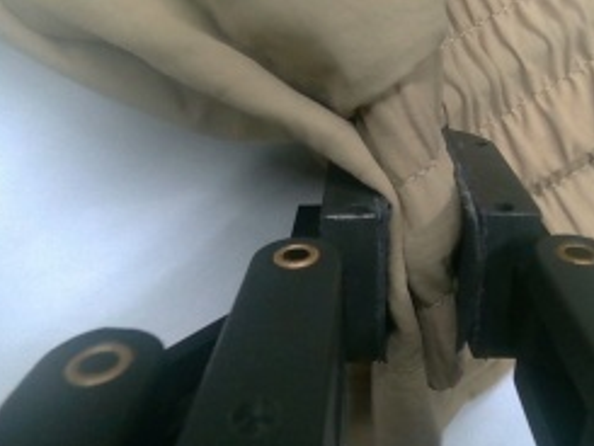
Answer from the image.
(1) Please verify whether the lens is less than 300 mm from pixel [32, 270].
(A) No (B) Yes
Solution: (B)
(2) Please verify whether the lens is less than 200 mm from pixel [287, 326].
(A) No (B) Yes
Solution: (B)
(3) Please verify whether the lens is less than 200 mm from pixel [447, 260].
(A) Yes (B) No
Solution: (A)
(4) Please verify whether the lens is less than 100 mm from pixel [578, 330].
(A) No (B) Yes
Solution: (B)
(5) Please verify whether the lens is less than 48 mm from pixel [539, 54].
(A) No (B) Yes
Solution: (A)
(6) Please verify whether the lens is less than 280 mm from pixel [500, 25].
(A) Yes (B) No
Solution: (A)
